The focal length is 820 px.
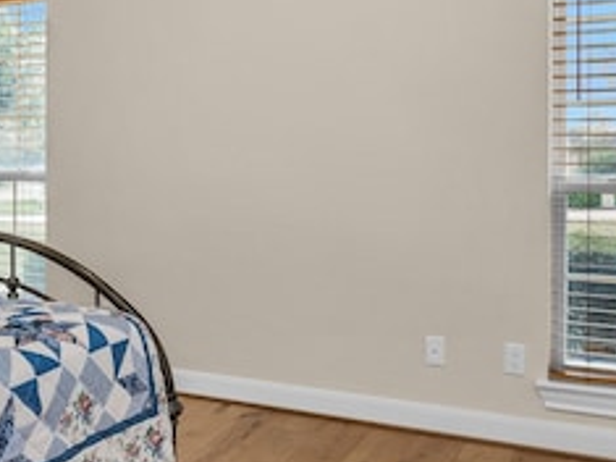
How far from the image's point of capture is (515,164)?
3.32m

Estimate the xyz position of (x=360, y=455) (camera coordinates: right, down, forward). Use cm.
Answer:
(19, 86, 326)

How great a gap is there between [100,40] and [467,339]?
2.27 meters

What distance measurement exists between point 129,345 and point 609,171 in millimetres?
2001

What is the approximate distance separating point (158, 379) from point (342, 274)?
1426 millimetres

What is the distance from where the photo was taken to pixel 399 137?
3.49m

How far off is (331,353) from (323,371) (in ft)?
0.30

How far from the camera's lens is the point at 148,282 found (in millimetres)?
4011

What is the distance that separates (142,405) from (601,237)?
1946 millimetres

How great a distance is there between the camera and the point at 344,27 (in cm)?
355

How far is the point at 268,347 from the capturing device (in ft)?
12.5

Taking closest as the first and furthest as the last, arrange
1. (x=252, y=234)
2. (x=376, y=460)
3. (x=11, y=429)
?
(x=11, y=429), (x=376, y=460), (x=252, y=234)

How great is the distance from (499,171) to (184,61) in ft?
5.09

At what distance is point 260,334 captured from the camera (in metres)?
3.81

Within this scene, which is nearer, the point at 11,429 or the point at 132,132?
the point at 11,429

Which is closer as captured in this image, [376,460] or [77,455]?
[77,455]

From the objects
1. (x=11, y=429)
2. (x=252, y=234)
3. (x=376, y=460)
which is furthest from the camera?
(x=252, y=234)

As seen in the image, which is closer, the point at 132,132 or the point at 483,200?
the point at 483,200

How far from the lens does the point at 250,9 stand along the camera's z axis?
146 inches

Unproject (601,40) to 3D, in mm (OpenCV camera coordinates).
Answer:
(1111, -734, 3211)

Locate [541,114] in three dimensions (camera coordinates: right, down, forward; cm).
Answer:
(90, -46, 328)

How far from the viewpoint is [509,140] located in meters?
3.32

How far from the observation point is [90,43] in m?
4.04
